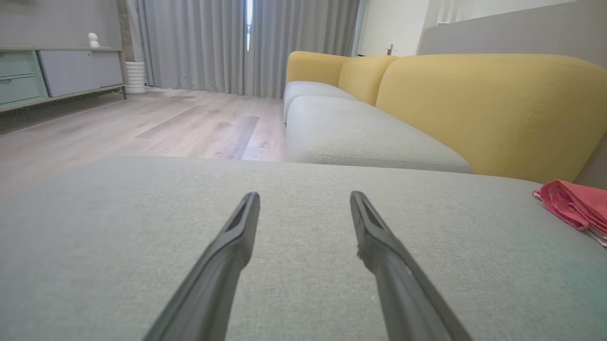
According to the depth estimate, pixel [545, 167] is 639mm from the camera.
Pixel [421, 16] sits 1626mm from the camera.
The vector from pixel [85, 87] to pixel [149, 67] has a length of 1642mm.
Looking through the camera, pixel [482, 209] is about 343mm away.
